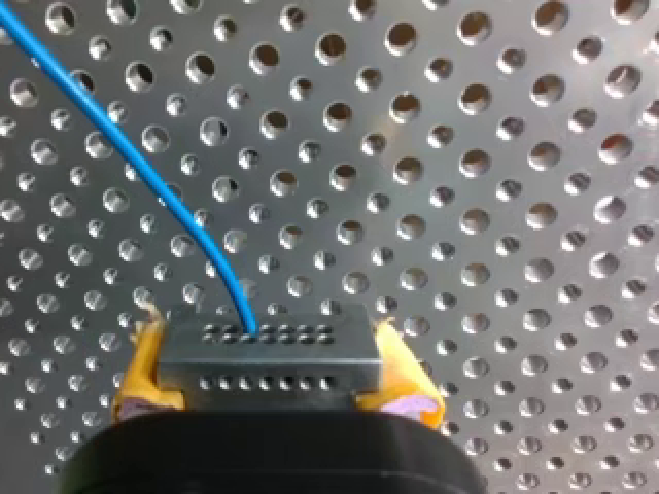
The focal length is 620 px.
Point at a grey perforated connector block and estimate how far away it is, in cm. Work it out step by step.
Pixel: (299, 367)
Edges: (159, 357), (377, 357)
Size in the image = 377 - 159 = 218 px
True size ≈ 3.9 cm
Depth = focal length * true size / size in the image = 620 * 3.9 / 218 = 11.1 cm
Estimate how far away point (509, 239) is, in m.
0.208
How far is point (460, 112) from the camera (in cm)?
18.7
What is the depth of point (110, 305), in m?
0.241
